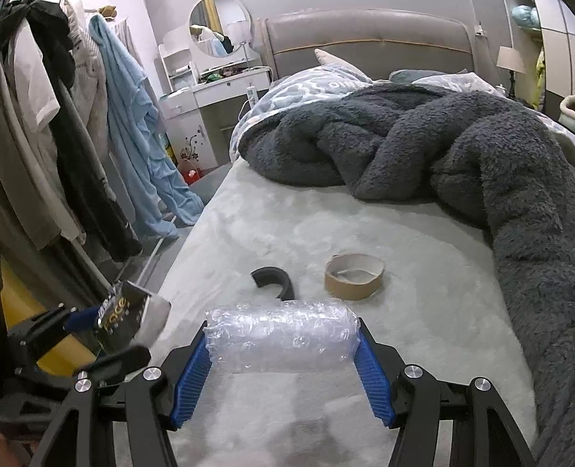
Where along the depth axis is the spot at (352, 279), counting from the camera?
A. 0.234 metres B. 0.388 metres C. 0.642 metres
A
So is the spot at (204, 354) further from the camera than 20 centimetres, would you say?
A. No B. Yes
A
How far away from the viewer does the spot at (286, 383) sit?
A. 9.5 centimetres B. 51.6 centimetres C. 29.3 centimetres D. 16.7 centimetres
D
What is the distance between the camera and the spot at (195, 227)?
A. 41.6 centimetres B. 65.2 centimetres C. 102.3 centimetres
A
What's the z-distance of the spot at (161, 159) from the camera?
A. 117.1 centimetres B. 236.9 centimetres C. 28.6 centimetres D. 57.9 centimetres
A
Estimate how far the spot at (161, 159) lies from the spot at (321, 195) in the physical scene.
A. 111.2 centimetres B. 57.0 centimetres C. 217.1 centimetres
A
